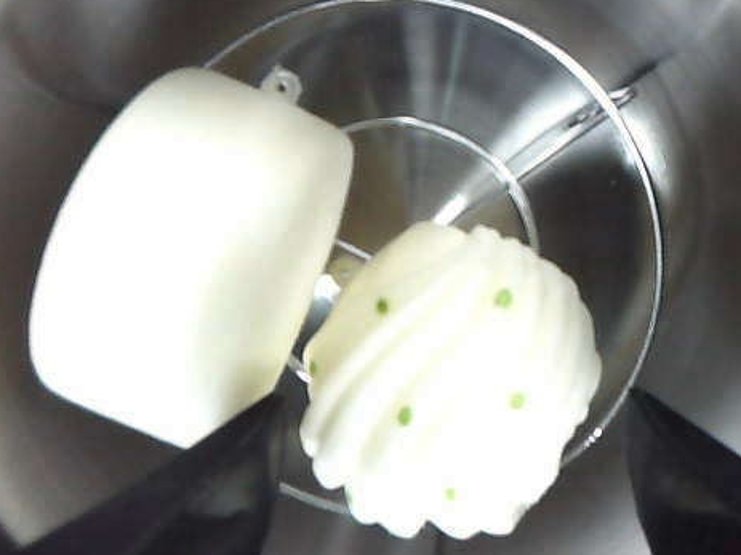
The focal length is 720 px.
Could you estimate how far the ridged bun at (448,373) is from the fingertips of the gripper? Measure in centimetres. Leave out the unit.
1.1
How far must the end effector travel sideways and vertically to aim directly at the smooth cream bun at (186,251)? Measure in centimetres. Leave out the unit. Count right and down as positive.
(-4.0, -3.3)
